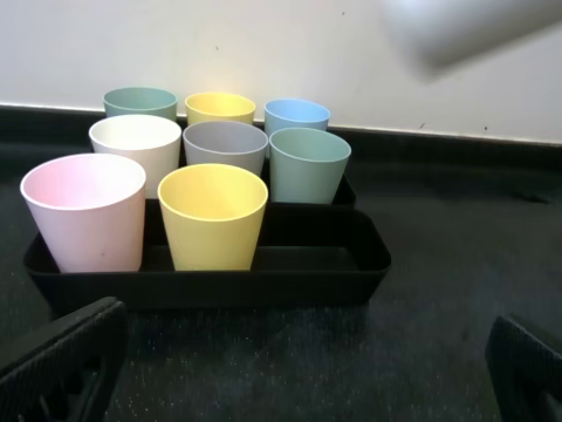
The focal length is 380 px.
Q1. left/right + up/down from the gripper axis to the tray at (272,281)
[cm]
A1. 2.1 left; 9.2 down

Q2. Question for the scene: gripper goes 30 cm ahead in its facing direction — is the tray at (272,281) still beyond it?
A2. no

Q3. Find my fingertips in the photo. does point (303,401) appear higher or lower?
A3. lower

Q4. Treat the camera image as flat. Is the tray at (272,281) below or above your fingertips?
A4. above

